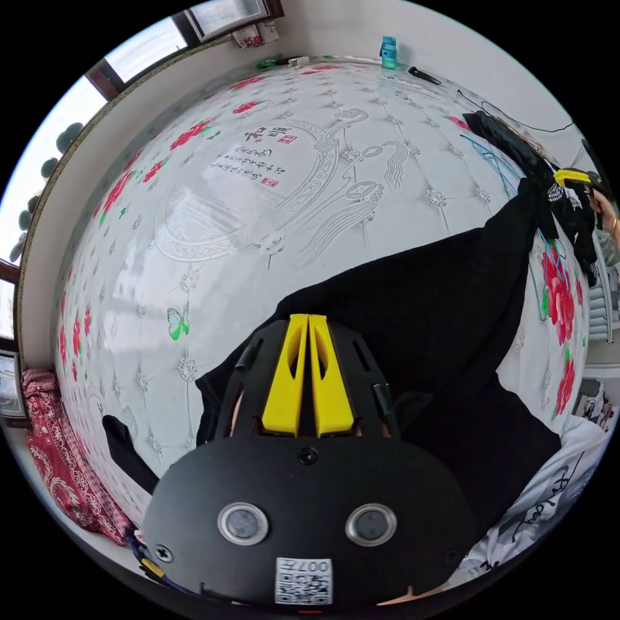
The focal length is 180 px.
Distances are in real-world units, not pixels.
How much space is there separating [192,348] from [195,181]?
285 mm

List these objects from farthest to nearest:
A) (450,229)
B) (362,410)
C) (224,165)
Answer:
(224,165)
(450,229)
(362,410)

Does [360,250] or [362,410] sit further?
[360,250]

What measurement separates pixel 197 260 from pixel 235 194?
0.11 metres

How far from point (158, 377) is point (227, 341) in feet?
0.45

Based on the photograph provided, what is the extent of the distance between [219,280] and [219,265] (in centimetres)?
2.0

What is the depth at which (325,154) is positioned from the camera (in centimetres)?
20.3

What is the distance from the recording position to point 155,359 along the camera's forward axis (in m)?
0.20

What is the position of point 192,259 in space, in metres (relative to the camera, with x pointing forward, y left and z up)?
(0.203, 0.158, 0.075)

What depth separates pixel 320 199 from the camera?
193mm

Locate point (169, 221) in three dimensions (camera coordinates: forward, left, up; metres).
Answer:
(0.222, 0.237, 0.156)

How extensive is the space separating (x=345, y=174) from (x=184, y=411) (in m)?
0.38

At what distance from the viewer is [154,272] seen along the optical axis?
21.2 cm

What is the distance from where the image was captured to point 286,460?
4.5 cm

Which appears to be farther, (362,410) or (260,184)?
(260,184)

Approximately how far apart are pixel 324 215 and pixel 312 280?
8.1 centimetres

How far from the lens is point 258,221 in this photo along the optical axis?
198 millimetres

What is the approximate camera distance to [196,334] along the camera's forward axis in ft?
0.62

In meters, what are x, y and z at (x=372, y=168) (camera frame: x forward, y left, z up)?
(0.192, -0.082, 0.202)

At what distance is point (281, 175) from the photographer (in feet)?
0.67

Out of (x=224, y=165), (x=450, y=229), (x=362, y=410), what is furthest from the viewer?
(x=224, y=165)

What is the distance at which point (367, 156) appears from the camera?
0.20 meters

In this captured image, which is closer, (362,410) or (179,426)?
(362,410)
